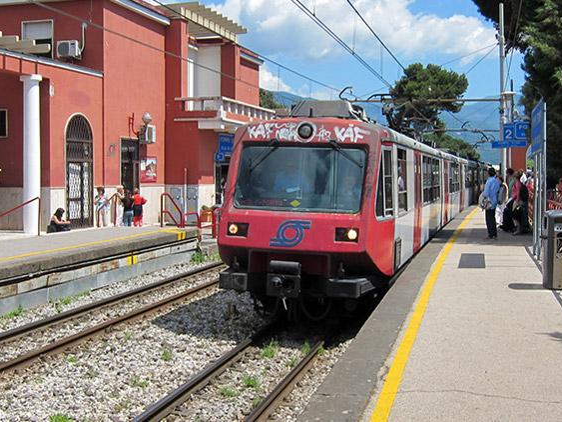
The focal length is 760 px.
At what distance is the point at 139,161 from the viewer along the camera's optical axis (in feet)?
83.9

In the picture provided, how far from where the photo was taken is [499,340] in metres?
7.56

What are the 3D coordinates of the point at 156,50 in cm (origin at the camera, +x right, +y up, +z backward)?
(-439, 564, -2670)

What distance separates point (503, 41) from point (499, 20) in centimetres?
82

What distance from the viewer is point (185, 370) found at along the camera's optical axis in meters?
8.33

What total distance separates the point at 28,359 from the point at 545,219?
7.26 m

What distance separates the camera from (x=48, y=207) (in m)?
20.7

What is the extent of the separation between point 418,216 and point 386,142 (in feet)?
12.5

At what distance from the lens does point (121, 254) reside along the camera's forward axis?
49.8 ft

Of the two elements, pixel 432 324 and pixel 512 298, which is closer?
pixel 432 324

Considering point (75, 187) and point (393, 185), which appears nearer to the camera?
point (393, 185)

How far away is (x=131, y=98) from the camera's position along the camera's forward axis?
82.1 ft

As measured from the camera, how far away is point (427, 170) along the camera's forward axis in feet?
50.0

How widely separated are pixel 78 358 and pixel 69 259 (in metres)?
4.63

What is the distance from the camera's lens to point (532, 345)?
24.2ft

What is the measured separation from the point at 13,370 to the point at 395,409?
455cm

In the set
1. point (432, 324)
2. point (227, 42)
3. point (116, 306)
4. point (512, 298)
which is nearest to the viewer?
point (432, 324)

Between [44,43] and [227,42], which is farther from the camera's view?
[227,42]

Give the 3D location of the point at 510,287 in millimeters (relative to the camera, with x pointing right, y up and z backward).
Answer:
(3178, -1058, -10641)

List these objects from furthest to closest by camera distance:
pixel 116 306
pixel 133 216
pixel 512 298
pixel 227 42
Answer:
pixel 227 42 > pixel 133 216 > pixel 116 306 > pixel 512 298

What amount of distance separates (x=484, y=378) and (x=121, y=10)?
68.1 feet

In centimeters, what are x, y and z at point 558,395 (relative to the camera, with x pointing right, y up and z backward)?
(211, -140, -587)

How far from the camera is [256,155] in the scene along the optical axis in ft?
31.9
